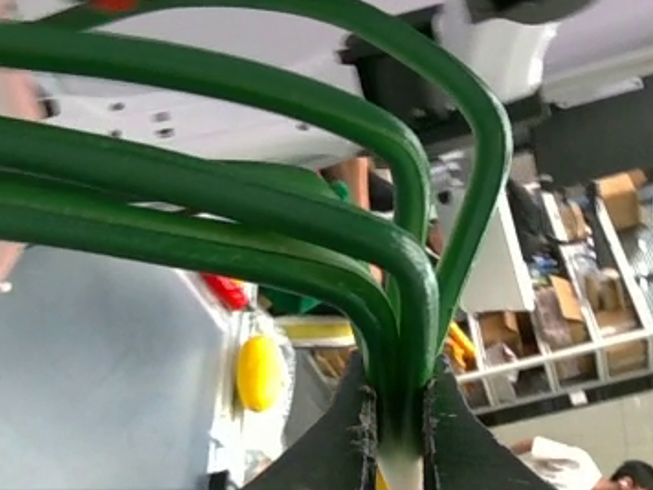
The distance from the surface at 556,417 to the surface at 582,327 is 63.0 centimetres.
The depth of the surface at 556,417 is 443.1 centimetres.
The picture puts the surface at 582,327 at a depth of 428.6 centimetres.
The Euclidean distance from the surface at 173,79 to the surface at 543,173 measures 94.9 centimetres.
